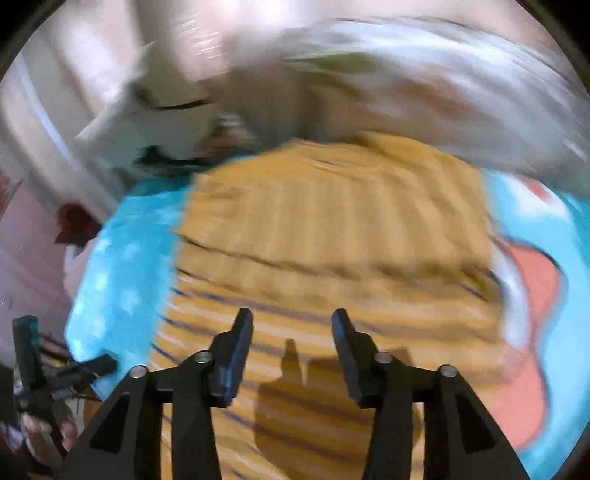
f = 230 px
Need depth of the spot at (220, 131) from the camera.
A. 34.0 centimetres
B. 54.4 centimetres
A
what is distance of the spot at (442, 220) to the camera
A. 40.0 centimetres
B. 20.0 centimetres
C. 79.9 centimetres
B
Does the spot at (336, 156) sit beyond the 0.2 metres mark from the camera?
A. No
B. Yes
B
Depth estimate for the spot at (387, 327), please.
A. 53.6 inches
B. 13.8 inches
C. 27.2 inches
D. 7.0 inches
D
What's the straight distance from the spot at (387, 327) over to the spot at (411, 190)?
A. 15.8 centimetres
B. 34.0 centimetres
A
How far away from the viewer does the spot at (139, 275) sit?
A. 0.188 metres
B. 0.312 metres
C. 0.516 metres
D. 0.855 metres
B
